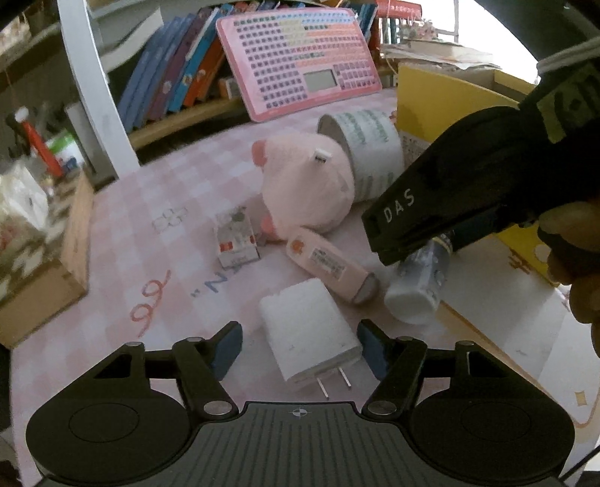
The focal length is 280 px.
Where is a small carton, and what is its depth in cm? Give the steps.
Pixel: (234, 238)
Endpoints: (218, 242), (253, 233)
Size in the image = sqrt((253 - 218)**2 + (242 - 233)**2) = 36 px
Physical size ~ 2.9 cm
Depth = focal length * physical size / size in the image = 280 * 2.9 / 36 = 22.6 cm
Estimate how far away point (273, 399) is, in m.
0.144
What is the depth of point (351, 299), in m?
0.171
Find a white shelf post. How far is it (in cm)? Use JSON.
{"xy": [93, 86], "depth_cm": 25.8}
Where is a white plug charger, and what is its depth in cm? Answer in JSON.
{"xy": [309, 333], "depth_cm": 14.3}
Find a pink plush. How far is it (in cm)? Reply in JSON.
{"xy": [306, 184], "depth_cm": 18.1}
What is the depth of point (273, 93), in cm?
42.1
